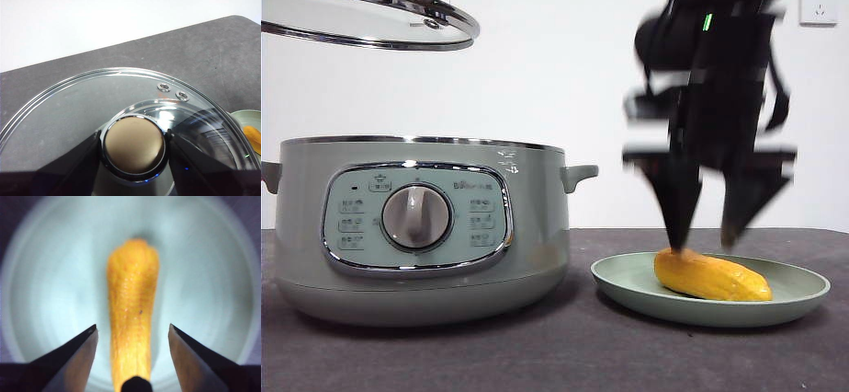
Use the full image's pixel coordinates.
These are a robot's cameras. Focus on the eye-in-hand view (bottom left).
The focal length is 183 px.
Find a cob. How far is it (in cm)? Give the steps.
Pixel: (132, 318)
Endpoints: (133, 239), (133, 377)
Apparent size = 377 - 239 = 138 px
Physical size: about 10.7 cm
Distance = focal length * physical size / apparent size = 183 * 10.7 / 138 = 14.2 cm
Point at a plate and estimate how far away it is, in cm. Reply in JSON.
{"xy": [48, 286], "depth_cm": 16.1}
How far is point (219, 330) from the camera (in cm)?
17.6
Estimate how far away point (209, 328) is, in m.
0.179
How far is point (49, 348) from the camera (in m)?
0.171
